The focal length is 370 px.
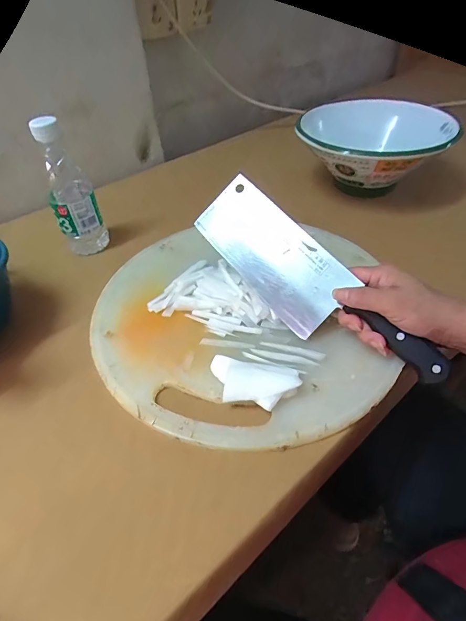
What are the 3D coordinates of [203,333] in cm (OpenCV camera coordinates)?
(-3.1, 2.4, 39.7)

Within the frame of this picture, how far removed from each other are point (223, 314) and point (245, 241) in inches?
3.32

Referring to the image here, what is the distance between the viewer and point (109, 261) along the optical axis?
1.830 feet

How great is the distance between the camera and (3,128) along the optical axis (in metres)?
0.555

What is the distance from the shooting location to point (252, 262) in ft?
1.314

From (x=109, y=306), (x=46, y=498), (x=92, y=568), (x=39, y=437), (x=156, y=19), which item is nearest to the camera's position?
(x=92, y=568)

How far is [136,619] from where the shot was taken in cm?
23.6

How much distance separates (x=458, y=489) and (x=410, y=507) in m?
0.065

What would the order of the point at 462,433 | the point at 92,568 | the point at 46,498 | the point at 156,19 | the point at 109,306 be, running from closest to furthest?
the point at 92,568, the point at 46,498, the point at 109,306, the point at 462,433, the point at 156,19

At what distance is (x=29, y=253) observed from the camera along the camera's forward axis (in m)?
0.581

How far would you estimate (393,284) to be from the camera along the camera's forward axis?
0.340 metres

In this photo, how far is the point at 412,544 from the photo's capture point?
0.406 meters

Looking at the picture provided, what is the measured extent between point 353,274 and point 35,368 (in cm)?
33.9

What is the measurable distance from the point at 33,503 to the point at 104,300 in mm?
217

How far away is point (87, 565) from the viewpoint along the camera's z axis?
0.260 metres

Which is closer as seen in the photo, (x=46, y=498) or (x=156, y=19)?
(x=46, y=498)

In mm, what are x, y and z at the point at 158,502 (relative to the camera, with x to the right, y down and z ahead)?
(-58, 151, 292)

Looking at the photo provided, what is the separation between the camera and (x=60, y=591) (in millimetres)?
249

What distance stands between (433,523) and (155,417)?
15.94 inches

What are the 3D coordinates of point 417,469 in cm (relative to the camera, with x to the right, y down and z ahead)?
(25.0, 21.4, 50.1)

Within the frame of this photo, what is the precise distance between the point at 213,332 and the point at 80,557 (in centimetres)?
22.1

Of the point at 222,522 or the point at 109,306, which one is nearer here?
the point at 222,522

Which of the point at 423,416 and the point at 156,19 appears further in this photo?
the point at 156,19
